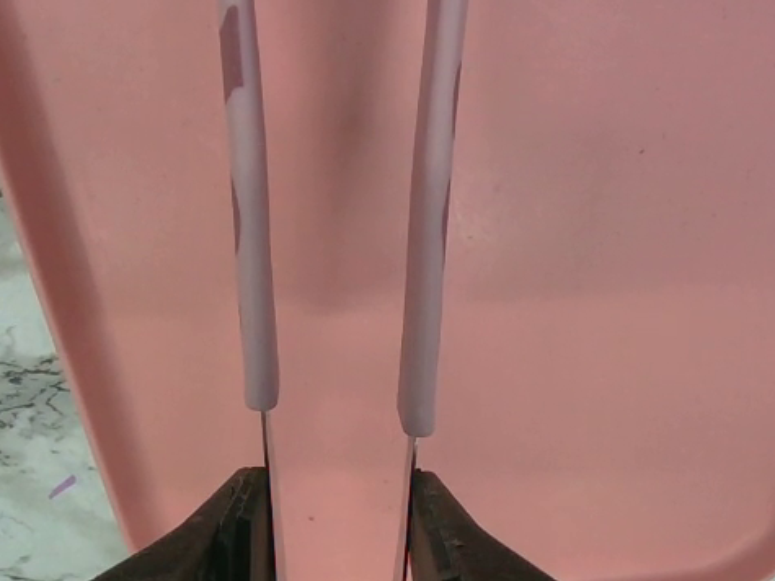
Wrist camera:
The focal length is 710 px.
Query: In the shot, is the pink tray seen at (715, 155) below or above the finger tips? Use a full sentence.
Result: The pink tray seen at (715, 155) appears above the finger tips in the shot.
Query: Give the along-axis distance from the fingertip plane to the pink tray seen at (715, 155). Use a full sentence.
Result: The gripper's remaining advance to be level with the pink tray seen at (715, 155) is 7.2 cm.
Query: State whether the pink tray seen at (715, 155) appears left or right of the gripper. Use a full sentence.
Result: To bring the tool in line with the pink tray seen at (715, 155), nudge it right.
